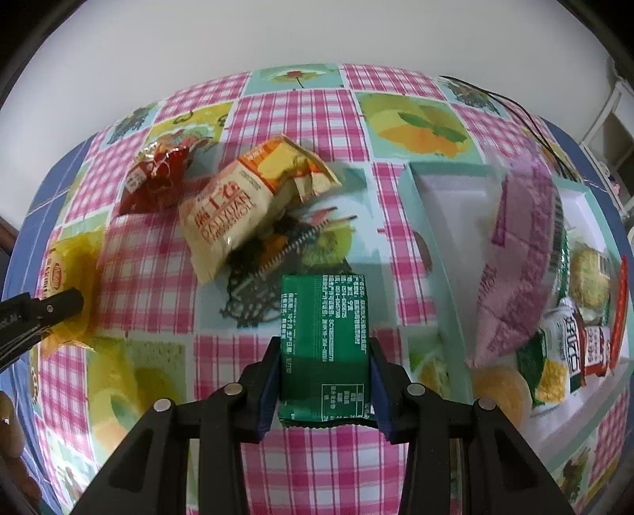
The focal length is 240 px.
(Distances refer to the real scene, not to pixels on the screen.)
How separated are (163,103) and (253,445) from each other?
1.355 feet

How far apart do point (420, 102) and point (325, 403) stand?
0.30 metres

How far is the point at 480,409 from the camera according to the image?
0.201 feet

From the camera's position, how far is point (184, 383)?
0.12m

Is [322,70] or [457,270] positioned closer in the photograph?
[457,270]

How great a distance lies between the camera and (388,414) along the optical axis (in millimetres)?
70

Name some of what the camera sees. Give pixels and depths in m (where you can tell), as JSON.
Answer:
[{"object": "red packet", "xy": [155, 178], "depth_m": 0.136}, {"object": "pink bag", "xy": [519, 253], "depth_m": 0.078}, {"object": "white tray", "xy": [436, 221], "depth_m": 0.154}, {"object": "green snack packet", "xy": [325, 348], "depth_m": 0.106}, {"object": "black cable", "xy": [529, 117]}, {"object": "beige packet", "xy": [237, 210], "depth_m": 0.125}]

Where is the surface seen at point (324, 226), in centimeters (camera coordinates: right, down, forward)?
(0.2, -3.4, 15.8)

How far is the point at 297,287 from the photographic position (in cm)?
11.6

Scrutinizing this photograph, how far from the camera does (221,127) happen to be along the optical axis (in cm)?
19.4

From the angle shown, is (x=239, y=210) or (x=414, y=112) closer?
(x=239, y=210)

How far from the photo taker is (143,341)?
0.434 feet

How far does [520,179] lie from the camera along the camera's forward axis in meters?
0.07

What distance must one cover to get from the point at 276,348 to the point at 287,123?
0.636 ft

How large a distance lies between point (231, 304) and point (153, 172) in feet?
0.37

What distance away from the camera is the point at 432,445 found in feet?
0.17

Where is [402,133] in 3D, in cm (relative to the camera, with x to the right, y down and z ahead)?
(7.4, -13.2, 18.4)

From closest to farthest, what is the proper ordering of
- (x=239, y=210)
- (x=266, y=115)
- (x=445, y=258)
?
(x=239, y=210)
(x=445, y=258)
(x=266, y=115)
